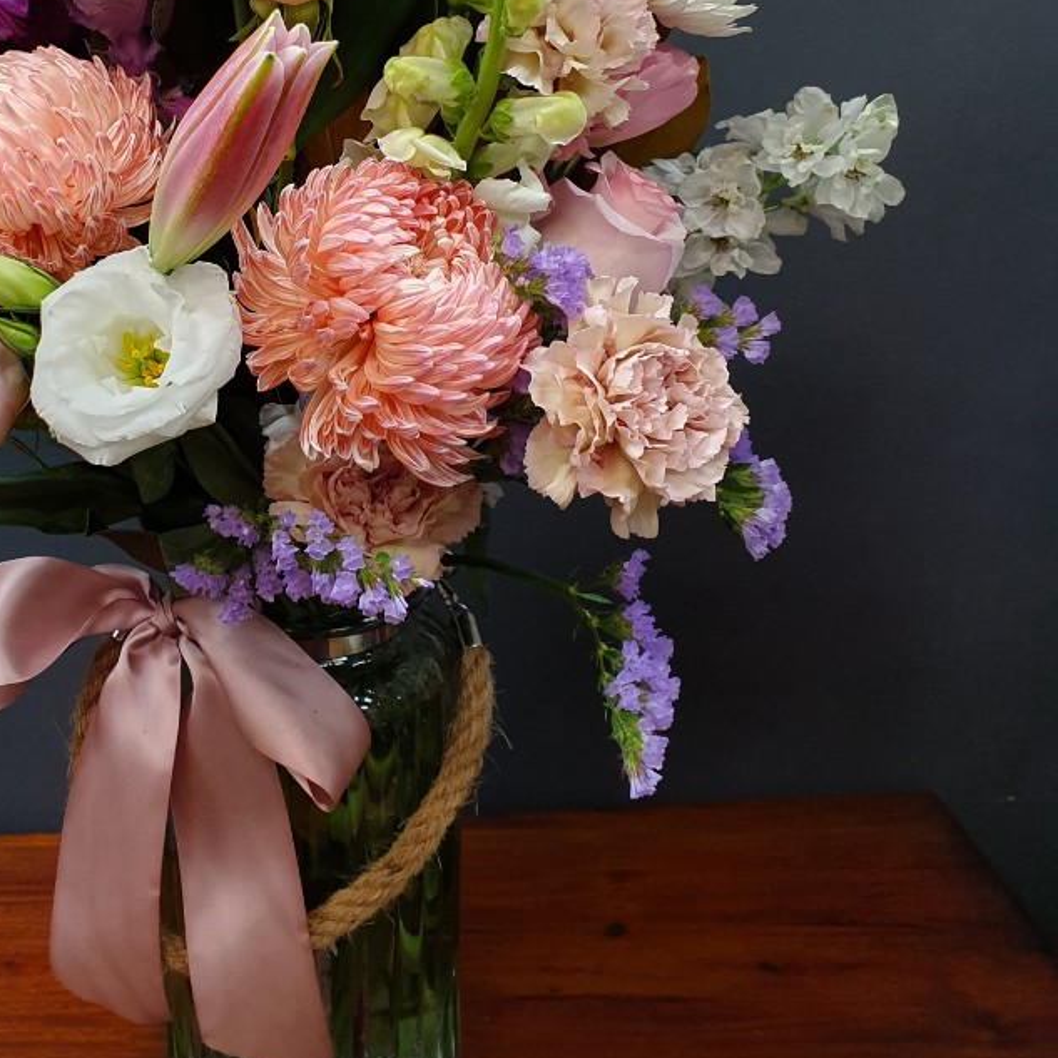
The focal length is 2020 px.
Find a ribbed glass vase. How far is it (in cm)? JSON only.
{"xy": [363, 966], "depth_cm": 82.1}
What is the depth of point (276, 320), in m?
0.66
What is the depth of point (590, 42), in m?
0.68
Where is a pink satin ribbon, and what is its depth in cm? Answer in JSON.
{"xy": [178, 783], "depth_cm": 77.2}
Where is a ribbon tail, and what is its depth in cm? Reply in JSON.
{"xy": [241, 891], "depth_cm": 77.1}
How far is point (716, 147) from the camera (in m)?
0.77
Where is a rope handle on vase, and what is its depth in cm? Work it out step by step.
Position in the image: (403, 843)
Opposite edges: (71, 759), (468, 796)
Apparent size = √((468 - 71)² + (796 - 759)²) = 399 px
True size ≈ 15.6 cm
Distance from the camera = focal length × true size / apparent size = 2020 × 15.6 / 399 = 79.0 cm
